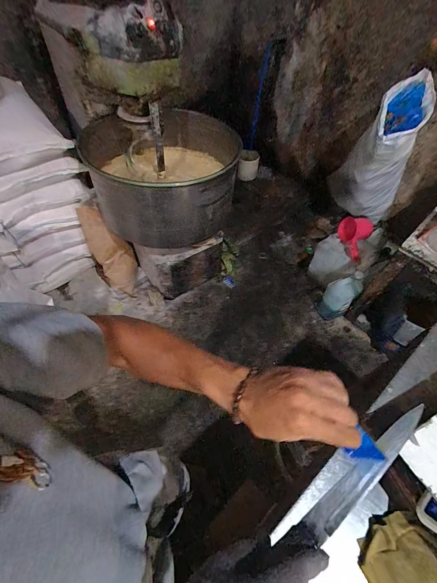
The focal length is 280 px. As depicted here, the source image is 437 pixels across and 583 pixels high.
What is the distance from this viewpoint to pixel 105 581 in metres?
0.282

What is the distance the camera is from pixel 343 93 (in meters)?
1.803

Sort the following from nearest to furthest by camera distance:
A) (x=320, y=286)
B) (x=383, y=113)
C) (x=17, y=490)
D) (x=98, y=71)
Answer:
(x=17, y=490) → (x=98, y=71) → (x=383, y=113) → (x=320, y=286)

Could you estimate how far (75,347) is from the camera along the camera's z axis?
300mm

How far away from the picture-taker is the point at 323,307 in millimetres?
1658

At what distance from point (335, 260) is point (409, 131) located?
69.2 centimetres

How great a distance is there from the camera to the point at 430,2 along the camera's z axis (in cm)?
138.0

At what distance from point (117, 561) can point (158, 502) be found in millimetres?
187

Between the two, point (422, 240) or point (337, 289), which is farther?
point (337, 289)

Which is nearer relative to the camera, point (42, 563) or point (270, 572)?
point (42, 563)

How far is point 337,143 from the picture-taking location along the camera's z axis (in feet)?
6.818

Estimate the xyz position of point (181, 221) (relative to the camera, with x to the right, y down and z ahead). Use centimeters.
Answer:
(-16.9, -32.3, 126.9)

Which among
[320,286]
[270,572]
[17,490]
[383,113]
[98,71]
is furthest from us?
[320,286]

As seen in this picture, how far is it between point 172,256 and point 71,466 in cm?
122.8

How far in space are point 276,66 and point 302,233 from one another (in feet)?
4.275

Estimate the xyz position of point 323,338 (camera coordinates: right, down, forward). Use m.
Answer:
(0.657, 0.293, 1.720)

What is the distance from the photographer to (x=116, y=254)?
1550mm

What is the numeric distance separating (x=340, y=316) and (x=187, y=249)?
98.6cm

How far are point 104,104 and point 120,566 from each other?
1.546 metres

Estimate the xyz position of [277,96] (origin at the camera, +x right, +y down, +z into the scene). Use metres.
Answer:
(0.493, -1.614, 2.287)

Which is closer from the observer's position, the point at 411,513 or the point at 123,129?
the point at 411,513

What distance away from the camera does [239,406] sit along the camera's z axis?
0.310 metres

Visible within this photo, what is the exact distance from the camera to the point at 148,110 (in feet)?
4.031
